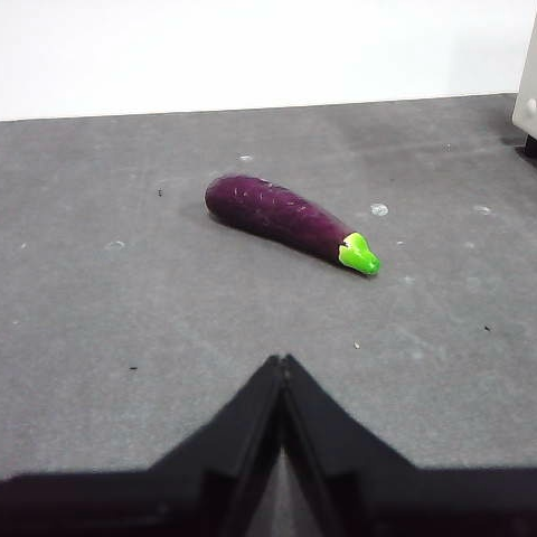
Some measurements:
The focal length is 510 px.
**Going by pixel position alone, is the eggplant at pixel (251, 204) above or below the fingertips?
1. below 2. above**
2.

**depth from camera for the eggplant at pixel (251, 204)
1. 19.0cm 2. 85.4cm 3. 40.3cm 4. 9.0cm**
3.

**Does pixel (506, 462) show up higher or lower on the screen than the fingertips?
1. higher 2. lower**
2.

